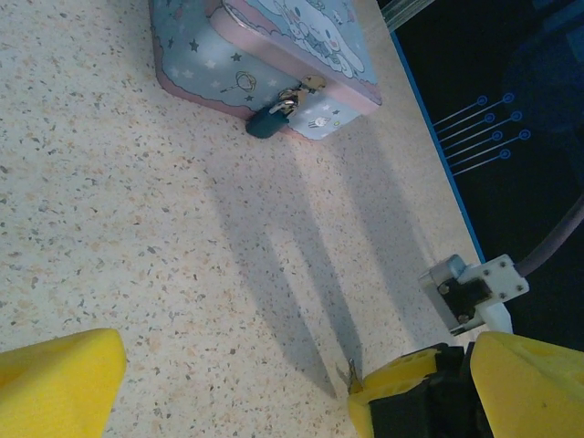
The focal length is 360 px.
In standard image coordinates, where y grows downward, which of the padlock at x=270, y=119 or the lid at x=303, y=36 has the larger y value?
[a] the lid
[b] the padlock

[b] the padlock

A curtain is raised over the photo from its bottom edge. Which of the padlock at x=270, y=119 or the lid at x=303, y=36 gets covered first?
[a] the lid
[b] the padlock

[b] the padlock

